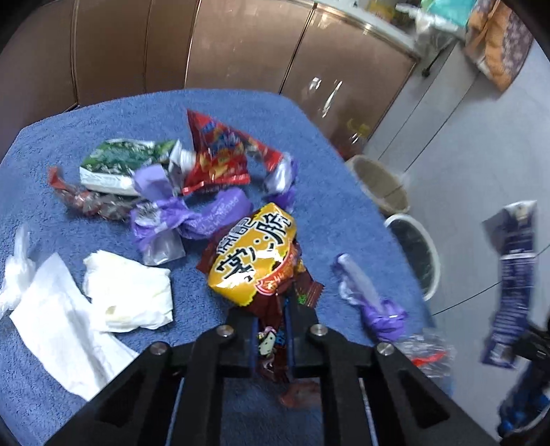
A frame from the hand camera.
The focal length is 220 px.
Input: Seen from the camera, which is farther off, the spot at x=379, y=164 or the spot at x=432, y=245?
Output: the spot at x=379, y=164
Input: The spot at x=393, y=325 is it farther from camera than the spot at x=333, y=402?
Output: yes
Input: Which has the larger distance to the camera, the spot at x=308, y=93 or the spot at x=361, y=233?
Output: the spot at x=308, y=93
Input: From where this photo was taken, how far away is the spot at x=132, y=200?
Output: 14.8 centimeters
